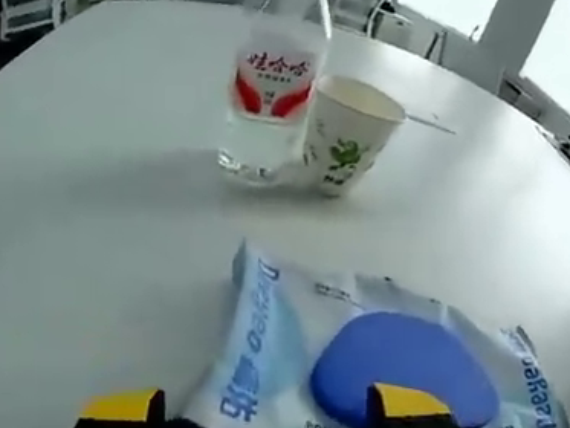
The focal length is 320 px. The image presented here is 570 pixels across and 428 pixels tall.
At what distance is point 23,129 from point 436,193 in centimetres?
42.7

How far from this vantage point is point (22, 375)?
10.6 centimetres

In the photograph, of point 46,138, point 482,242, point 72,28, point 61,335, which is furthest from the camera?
point 72,28

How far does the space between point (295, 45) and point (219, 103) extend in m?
0.177

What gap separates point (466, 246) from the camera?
0.901ft

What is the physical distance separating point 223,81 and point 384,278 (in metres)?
0.299

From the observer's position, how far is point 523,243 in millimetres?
322

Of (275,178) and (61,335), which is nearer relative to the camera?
(61,335)

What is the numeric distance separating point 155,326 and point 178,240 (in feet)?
0.193

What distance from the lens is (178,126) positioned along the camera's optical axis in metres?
0.278

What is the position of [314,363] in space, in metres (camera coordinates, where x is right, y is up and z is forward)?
(0.014, -0.068, 0.136)

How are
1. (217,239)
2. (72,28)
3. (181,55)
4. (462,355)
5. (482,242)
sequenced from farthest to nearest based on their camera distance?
1. (72,28)
2. (181,55)
3. (482,242)
4. (217,239)
5. (462,355)

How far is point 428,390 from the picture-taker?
130mm

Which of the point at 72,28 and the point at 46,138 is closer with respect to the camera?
the point at 46,138

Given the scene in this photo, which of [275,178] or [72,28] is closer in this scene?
[275,178]

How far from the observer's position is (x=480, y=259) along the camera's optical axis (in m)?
0.269

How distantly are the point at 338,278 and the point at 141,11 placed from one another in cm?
74.8

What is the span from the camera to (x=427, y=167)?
357 mm

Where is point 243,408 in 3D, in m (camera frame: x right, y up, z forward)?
(-0.015, -0.073, 0.105)

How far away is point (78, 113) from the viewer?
261 mm

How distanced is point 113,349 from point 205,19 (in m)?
0.683

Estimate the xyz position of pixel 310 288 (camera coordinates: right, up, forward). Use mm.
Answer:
(15, -41, 175)

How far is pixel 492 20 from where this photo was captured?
219.9cm
